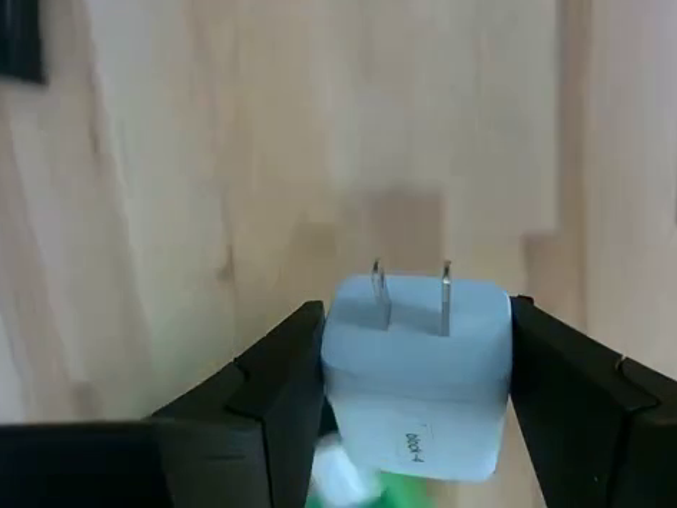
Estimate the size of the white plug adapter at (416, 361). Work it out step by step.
Real span: about 4.5 cm
Opposite edges: (406, 473), (424, 276)
Span in the image = sqrt((424 - 406)^2 + (473 - 276)^2) = 198 px
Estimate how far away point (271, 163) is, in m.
0.187
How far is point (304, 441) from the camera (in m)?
0.081
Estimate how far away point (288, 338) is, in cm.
8.4
